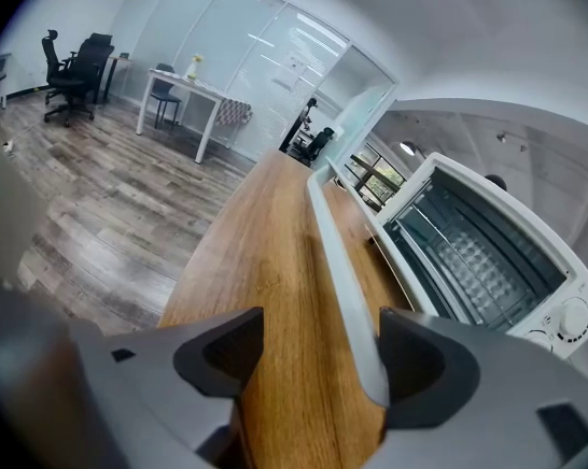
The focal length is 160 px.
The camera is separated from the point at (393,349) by 6.7 centimeters.
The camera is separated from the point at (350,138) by 233.0 centimeters.
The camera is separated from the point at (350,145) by 233.5 centimeters.
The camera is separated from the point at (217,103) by 127.6 centimeters.
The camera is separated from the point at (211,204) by 134.7 centimeters.
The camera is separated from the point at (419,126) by 371.7 centimeters.
